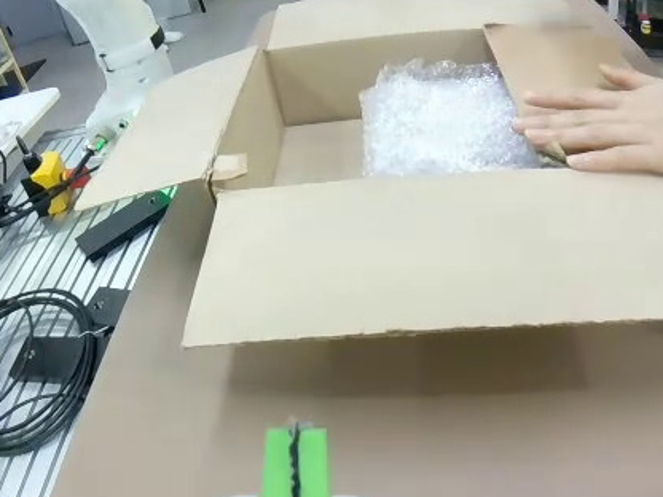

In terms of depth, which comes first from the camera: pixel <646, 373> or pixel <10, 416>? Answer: pixel <646, 373>
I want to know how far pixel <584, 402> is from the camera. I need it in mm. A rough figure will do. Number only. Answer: 339
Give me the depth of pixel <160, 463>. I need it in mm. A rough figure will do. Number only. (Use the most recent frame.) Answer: 347
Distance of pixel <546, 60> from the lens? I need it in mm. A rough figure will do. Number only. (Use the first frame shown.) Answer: 478
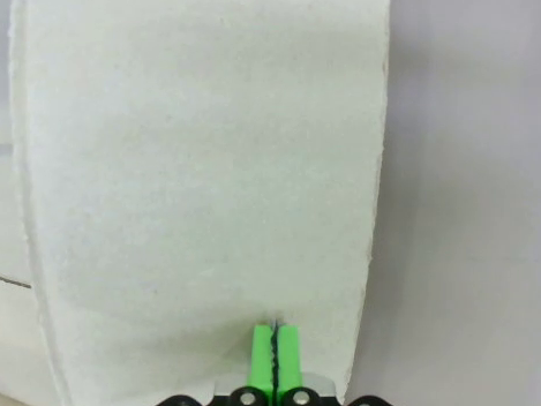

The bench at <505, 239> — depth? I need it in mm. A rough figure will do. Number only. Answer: 188
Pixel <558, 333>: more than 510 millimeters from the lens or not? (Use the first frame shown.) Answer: Nope.
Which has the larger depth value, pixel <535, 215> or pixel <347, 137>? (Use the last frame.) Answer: pixel <535, 215>
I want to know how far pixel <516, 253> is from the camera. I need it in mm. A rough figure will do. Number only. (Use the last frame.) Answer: 189
